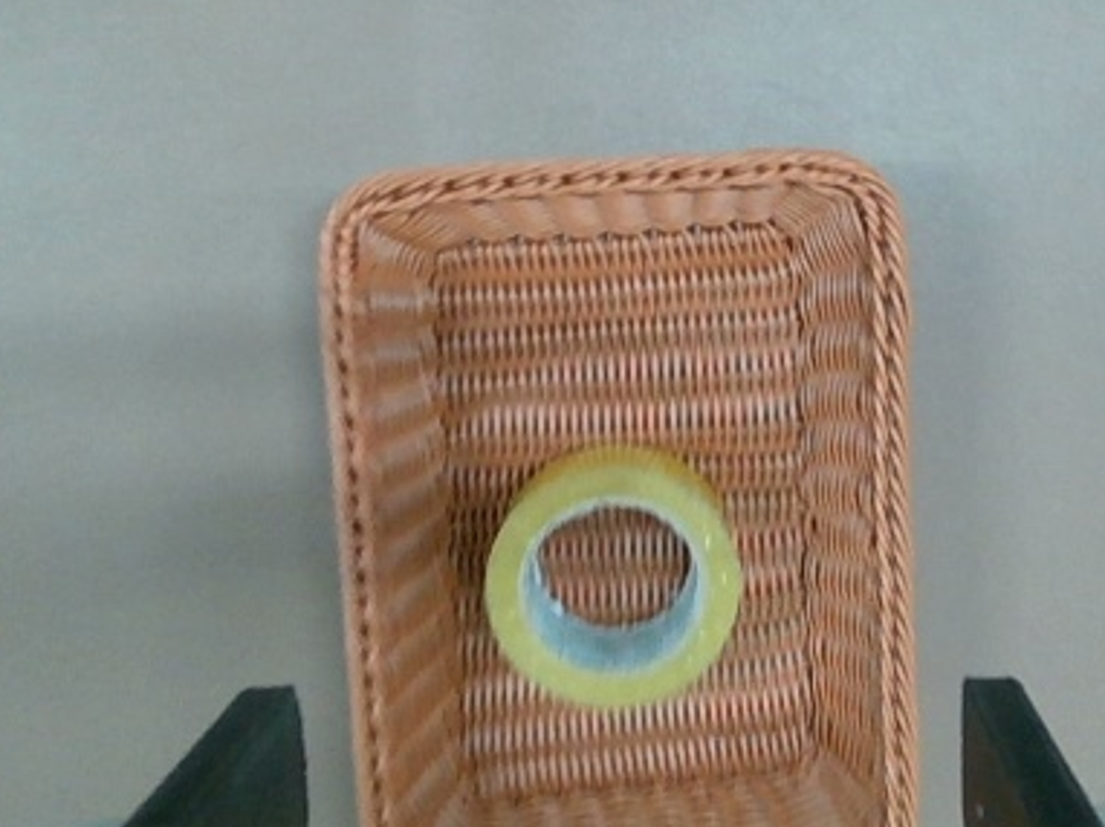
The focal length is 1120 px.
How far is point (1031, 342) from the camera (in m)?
0.543
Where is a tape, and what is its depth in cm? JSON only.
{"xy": [608, 680], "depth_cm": 50.2}
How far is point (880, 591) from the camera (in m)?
0.493
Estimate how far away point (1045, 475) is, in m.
0.549
